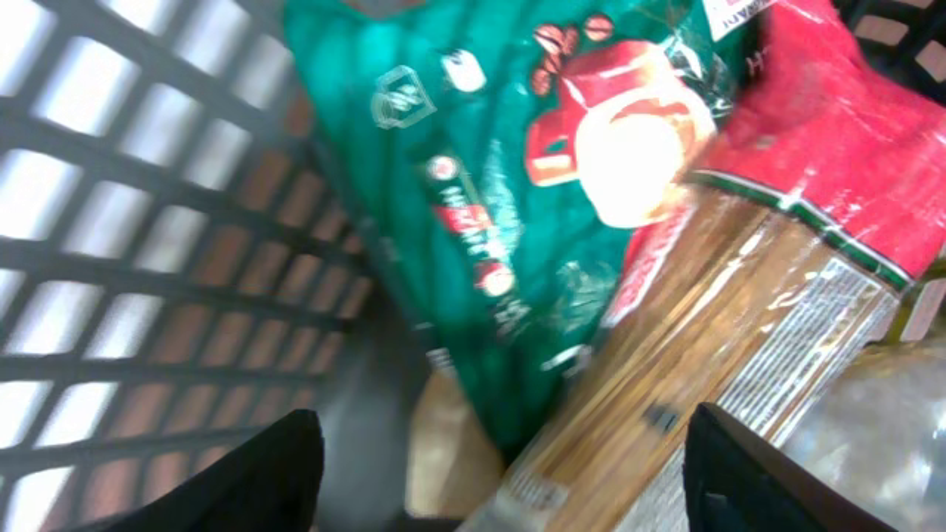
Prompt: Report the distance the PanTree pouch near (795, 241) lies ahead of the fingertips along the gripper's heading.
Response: 7.1 centimetres

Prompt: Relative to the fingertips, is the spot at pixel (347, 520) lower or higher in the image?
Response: lower

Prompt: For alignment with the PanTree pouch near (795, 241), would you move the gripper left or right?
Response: right

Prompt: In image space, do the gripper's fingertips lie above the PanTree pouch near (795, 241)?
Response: no

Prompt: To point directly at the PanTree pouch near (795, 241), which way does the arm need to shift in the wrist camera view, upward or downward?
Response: up

